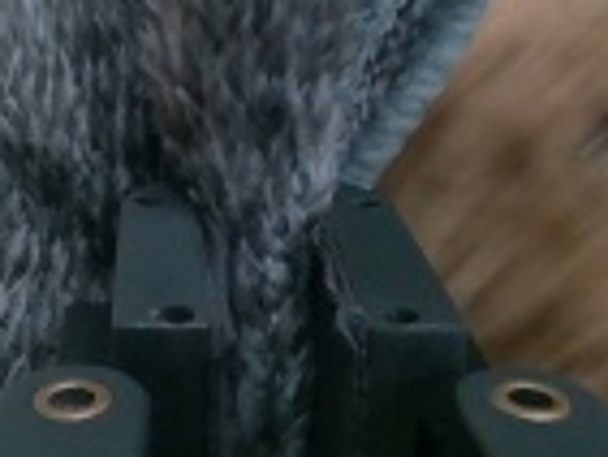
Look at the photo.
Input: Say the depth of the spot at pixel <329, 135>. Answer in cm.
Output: 10.6
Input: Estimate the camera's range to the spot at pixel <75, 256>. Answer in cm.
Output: 11.8
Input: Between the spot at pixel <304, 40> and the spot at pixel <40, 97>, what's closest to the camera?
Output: spot at pixel <304, 40>
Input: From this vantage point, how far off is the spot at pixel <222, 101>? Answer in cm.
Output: 10.5
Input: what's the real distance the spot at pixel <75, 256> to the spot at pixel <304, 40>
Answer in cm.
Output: 4.0
